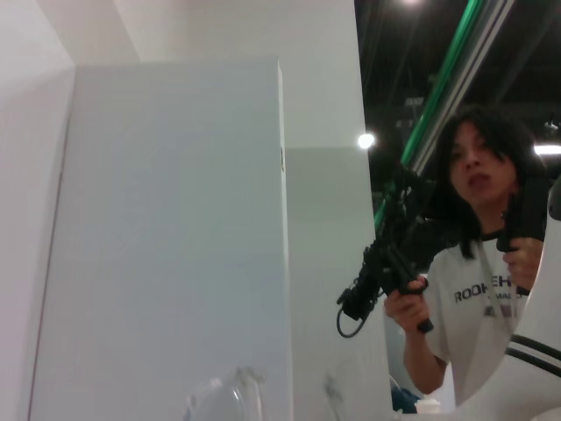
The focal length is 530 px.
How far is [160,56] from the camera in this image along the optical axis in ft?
5.58

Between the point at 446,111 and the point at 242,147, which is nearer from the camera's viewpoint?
the point at 242,147

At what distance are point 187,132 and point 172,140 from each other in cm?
2.9

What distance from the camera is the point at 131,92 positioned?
916mm

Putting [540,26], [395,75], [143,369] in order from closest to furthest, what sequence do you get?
[143,369] < [540,26] < [395,75]

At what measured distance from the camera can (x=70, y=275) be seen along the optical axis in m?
0.82

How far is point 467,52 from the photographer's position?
3.16 m

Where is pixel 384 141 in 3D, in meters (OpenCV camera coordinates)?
(0.977, -0.633, 4.756)

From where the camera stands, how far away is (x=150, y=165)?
2.869 feet

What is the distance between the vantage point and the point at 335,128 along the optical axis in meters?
1.93

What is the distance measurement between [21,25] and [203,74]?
11.27 inches

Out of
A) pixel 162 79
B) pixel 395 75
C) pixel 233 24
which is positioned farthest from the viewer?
pixel 395 75

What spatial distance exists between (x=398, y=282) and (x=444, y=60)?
2.84m

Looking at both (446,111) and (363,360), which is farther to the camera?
(446,111)

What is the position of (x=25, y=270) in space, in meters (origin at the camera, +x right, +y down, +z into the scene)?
(-0.357, 0.083, 0.775)

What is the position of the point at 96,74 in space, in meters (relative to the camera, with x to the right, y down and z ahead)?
(-0.306, -0.239, 0.927)

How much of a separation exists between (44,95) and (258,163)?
34.8 cm

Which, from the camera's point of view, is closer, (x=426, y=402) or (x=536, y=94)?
(x=426, y=402)

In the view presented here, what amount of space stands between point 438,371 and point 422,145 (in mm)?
3084

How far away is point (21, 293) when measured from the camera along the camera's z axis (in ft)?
2.50

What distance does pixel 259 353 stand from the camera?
0.79m

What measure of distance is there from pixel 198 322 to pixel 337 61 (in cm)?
146.4

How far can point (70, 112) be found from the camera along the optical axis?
90.3 centimetres
